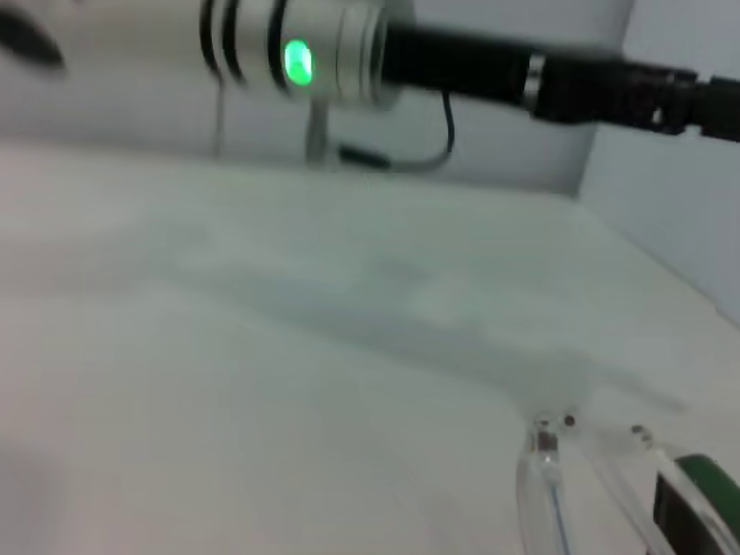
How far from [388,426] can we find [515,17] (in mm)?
431

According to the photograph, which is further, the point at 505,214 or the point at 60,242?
the point at 505,214

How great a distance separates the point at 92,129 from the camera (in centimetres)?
65.4

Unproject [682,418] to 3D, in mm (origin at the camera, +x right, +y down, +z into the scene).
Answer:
(186, 84, 464)

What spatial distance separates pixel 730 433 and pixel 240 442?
0.940 ft

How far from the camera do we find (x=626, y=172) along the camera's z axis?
710mm

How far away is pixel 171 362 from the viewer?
42.9cm

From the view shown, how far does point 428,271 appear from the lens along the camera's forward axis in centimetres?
59.6

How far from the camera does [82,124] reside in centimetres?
65.1

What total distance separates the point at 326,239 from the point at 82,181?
200mm

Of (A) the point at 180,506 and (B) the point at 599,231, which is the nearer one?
(A) the point at 180,506

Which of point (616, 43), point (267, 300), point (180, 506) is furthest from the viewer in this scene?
point (616, 43)

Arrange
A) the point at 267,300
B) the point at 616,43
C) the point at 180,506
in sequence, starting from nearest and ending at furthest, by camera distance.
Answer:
the point at 180,506, the point at 267,300, the point at 616,43

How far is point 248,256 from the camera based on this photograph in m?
0.567

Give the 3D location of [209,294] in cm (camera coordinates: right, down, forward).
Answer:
(-10.3, 1.1, 50.5)

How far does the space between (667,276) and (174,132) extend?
43.3cm

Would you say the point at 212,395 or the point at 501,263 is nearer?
the point at 212,395

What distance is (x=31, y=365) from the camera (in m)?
0.404

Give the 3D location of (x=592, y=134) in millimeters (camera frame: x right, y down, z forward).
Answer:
(216, -139, 756)

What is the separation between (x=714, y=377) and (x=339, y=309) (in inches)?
10.03

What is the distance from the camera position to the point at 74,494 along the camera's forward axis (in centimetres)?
32.7

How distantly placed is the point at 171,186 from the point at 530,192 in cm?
35.0

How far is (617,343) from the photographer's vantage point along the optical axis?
0.537 m
